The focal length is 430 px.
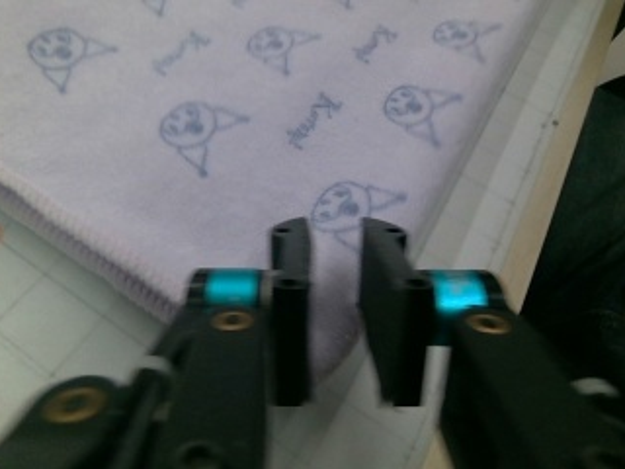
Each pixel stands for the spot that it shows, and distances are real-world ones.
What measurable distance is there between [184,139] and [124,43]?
5.6cm

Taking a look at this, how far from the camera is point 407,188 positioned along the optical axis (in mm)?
157

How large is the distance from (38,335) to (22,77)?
95mm

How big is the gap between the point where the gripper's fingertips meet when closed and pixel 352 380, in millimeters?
32

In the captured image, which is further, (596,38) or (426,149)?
(596,38)

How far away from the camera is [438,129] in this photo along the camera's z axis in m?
0.174

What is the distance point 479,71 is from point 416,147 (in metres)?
0.058

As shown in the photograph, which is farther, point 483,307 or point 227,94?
point 227,94

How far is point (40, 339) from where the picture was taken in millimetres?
117

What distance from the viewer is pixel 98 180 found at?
0.127 m

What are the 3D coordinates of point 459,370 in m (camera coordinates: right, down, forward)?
(0.023, 0.022, 0.069)

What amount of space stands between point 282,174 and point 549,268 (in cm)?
24.8

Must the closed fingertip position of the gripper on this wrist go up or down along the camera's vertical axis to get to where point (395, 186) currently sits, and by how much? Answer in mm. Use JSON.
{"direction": "up", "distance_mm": 25}

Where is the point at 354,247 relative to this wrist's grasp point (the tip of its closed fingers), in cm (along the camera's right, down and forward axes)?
(0.9, -0.4, 2.0)

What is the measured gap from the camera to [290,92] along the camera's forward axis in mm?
170

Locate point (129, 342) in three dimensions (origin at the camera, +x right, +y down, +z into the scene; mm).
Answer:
(-53, 31, 120)

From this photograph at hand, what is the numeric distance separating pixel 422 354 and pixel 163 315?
0.191 ft

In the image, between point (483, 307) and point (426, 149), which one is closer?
point (483, 307)

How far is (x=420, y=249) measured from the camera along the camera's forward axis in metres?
0.146

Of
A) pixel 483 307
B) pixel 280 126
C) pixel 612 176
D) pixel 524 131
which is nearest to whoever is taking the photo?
pixel 483 307

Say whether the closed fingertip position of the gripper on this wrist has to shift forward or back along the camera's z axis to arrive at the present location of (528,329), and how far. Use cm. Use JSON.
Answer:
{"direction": "back", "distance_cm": 4.4}

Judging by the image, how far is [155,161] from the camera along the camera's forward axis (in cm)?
13.8

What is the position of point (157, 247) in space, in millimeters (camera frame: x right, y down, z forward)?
(-43, 4, 116)

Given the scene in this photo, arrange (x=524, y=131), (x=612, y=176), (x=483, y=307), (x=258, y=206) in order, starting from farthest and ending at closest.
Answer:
(x=612, y=176) > (x=524, y=131) > (x=258, y=206) > (x=483, y=307)

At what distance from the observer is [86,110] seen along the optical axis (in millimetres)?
146

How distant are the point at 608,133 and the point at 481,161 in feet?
0.664

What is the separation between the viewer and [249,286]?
3.14 inches
